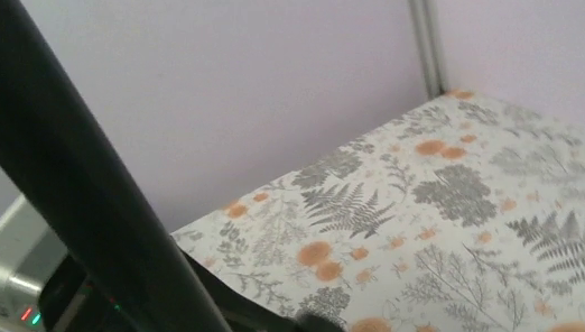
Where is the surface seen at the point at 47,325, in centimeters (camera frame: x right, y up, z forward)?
(-9.4, -6.2, 19.3)

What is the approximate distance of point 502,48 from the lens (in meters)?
0.665

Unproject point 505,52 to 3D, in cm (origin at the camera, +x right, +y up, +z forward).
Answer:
(30.1, 16.0, 66.1)

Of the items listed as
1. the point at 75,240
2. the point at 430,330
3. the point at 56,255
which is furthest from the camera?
the point at 430,330

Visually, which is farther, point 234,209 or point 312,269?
point 234,209

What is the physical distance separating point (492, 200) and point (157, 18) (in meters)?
0.480

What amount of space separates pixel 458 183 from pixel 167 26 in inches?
16.91

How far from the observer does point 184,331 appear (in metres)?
0.102

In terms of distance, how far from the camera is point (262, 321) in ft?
0.718

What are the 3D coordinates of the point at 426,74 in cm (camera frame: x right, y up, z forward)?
(23.5, 15.9, 83.5)

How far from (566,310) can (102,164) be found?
0.407 m

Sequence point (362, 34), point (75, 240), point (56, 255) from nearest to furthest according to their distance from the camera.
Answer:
point (75, 240), point (56, 255), point (362, 34)

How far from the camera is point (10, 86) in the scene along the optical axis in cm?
7.6

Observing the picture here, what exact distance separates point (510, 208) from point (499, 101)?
267 mm

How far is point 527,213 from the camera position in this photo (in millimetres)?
487

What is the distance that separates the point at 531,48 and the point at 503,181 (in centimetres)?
19.5

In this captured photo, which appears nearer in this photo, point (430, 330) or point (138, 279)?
point (138, 279)

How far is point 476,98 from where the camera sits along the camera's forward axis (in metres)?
0.749

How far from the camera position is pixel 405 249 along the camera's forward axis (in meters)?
0.509

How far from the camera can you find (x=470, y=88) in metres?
0.776

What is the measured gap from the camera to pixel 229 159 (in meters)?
0.761

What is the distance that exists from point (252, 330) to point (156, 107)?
0.534m

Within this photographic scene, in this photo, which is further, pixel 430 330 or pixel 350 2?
pixel 350 2
